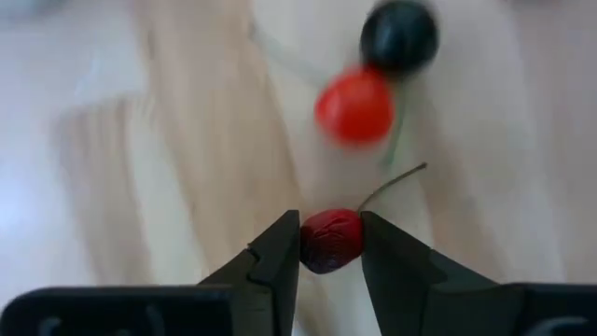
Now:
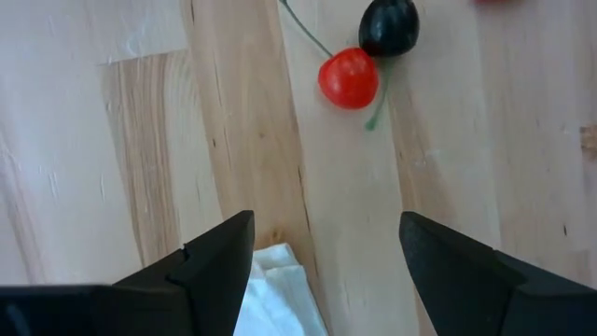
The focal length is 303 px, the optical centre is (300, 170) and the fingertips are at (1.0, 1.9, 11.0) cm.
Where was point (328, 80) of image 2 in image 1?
[329, 113]
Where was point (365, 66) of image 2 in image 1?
[373, 93]
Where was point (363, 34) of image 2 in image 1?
[366, 48]
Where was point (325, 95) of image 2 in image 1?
[325, 129]
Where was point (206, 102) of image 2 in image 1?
[178, 151]
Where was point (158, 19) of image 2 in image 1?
[110, 58]
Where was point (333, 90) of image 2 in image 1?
[335, 123]
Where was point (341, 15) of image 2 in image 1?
[336, 27]
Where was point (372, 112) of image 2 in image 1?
[387, 143]
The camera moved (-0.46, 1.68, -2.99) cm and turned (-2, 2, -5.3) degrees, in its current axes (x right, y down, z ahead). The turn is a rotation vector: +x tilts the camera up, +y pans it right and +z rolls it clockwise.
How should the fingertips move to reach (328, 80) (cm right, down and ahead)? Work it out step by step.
Match in image 1: (329, 113)
Lens distortion: small
Without the rotation = (329, 113) rotated by (2, -2, 5.3) degrees = (324, 105)
Disparity in y = 105 - 80 = 25 px
Pixels from centre = 105 - 170 = -65 px
Depth = (focal length * move down - pixels from centre * move ahead) / disparity = (303 * 1.68 - (-65) * (-2.99)) / 25 = (509.04 - 194.35) / 25 = 314.69 / 25 = 12.6 cm
Right of the camera = (x - centre x) * depth / focal length = (328 - 300) * 12.6 / 303 = 1.2 cm
Down from the camera = (y - centre y) * depth / focal length = (80 - 170) * 12.6 / 303 = -3.7 cm
From the fingertips = (right, down, depth) - fingertips = (1.2, -3.7, 12.6) - (1.0, 1.9, 11.0) = (0.2, -5.6, 1.6) cm
Is that point where the fingertips would close? no
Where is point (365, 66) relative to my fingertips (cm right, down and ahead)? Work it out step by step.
Match in image 1: (373, 93)
Lens distortion: small
Without the rotation = (373, 93) rotated by (2, -2, 5.3) degrees = (370, 89)
Disparity in y = 89 - 66 = 23 px
Pixels from centre = 89 - 170 = -81 px
Depth = (focal length * move down - pixels from centre * move ahead) / disparity = (303 * 1.68 - (-81) * (-2.99)) / 23 = (509.04 - 242.19) / 23 = 266.85 / 23 = 11.6 cm
Right of the camera = (x - centre x) * depth / focal length = (365 - 300) * 11.6 / 303 = 2.5 cm
Down from the camera = (y - centre y) * depth / focal length = (66 - 170) * 11.6 / 303 = -4.0 cm
From the fingertips = (right, down, depth) - fingertips = (2.5, -4.0, 11.6) - (1.0, 1.9, 11.0) = (1.5, -5.9, 0.6) cm
Is that point where the fingertips would close? no
